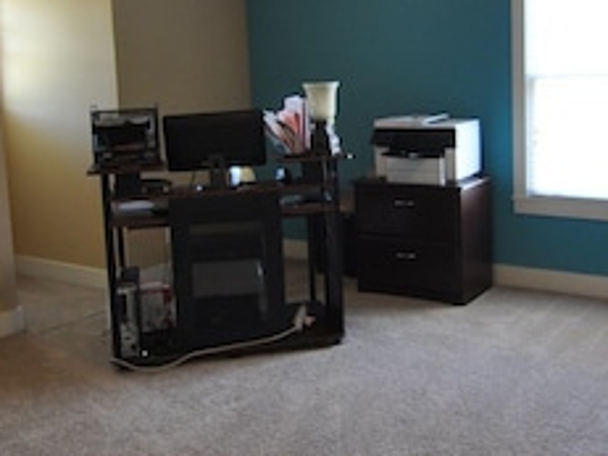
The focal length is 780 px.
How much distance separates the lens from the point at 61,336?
445cm

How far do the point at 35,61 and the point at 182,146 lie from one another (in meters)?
2.04

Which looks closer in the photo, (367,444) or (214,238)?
(367,444)

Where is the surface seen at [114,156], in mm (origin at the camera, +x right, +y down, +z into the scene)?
(-914, -357, 3842)

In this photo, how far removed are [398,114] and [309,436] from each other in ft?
8.92

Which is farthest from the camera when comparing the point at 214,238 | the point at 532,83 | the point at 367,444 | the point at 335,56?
the point at 335,56

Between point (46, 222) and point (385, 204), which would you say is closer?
point (385, 204)

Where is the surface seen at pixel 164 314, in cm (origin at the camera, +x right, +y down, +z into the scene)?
(-71, 44, 412)

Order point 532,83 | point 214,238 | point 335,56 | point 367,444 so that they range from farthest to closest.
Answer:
point 335,56 > point 532,83 > point 214,238 > point 367,444

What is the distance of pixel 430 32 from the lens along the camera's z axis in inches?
195

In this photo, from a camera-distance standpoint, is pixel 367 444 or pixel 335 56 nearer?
pixel 367 444

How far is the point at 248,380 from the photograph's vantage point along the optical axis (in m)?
3.63

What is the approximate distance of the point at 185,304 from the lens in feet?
12.8

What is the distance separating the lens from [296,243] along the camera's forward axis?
19.4 ft

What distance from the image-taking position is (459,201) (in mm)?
4355

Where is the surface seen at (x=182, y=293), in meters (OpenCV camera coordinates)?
(-0.58, 0.31, 3.89)

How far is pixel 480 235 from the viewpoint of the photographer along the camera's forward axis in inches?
182

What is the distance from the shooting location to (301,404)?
11.0ft

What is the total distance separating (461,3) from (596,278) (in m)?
1.88

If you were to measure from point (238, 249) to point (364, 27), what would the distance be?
2152 millimetres

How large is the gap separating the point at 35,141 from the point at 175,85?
1.06 m

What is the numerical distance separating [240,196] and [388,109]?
5.94 ft

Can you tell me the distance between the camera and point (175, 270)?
385 cm
